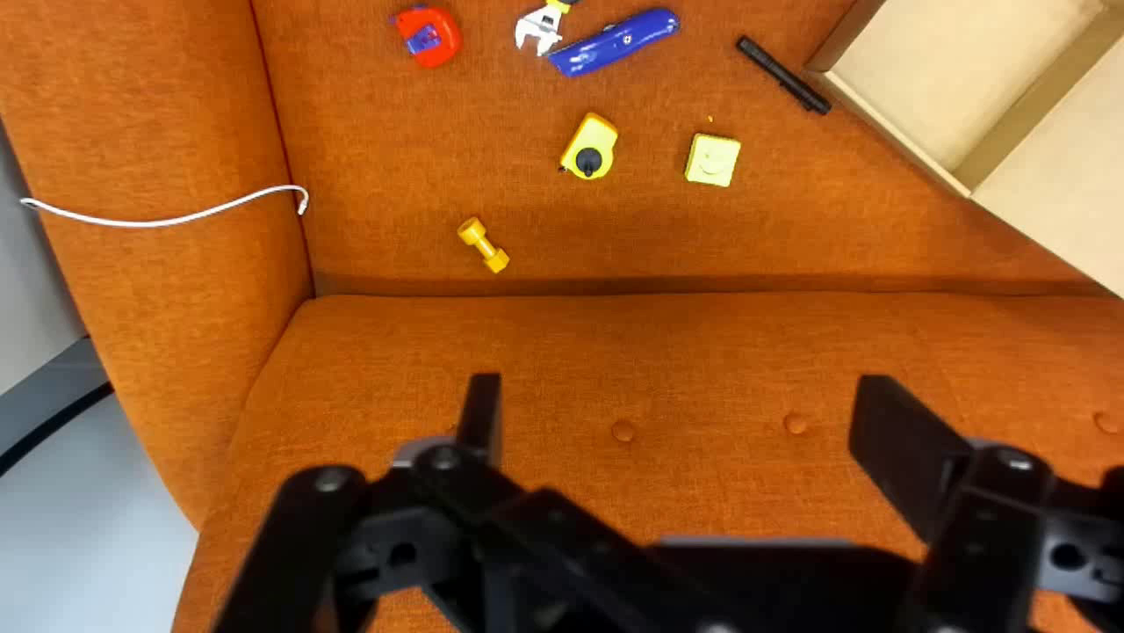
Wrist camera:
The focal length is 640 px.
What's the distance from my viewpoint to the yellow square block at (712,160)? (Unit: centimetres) 73 cm
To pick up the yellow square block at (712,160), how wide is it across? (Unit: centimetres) 5 cm
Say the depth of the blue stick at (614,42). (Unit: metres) 0.67 m
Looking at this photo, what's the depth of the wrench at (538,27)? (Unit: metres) 0.67 m
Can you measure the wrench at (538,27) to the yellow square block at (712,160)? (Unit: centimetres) 24 cm
